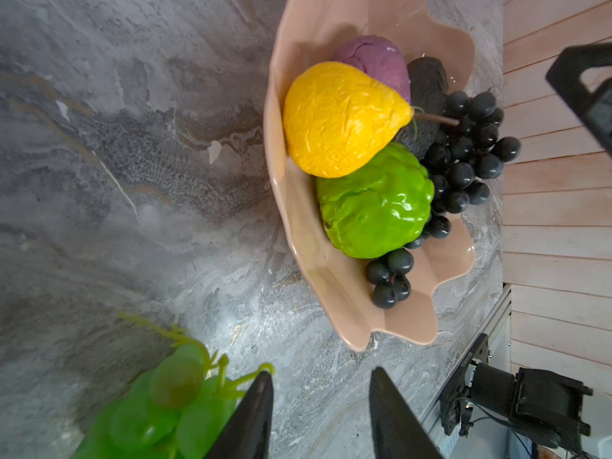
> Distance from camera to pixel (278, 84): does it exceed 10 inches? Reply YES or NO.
NO
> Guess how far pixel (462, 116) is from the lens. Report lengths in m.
The depth is 0.211 metres.
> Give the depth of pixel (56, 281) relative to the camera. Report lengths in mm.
114 millimetres or so.
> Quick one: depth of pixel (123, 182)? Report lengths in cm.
12.8 centimetres, roughly.
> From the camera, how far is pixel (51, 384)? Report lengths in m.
I'd say 0.114 metres.
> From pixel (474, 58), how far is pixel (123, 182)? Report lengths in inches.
I get 11.1 inches.
